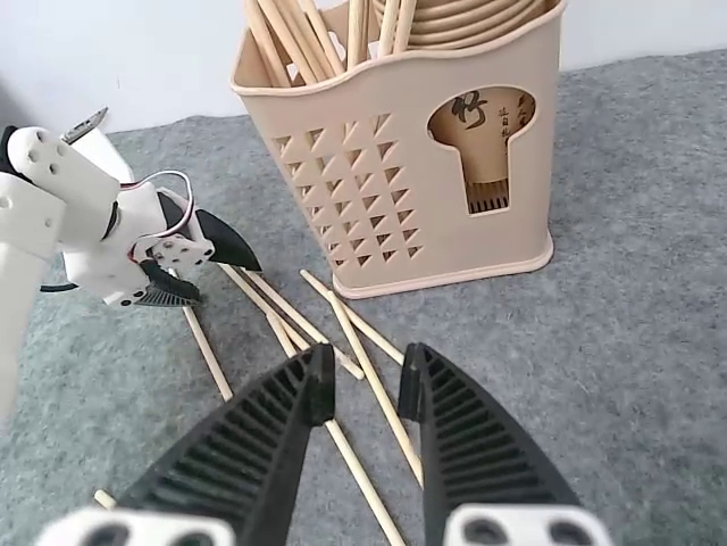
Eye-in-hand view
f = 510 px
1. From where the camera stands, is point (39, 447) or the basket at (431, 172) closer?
the basket at (431, 172)
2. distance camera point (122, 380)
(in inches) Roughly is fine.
13 inches
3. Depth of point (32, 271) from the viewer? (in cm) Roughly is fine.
22 centimetres
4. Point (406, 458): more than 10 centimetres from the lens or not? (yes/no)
yes
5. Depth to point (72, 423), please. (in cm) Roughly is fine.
33 centimetres
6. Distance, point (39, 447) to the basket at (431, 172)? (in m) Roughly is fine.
0.30 metres
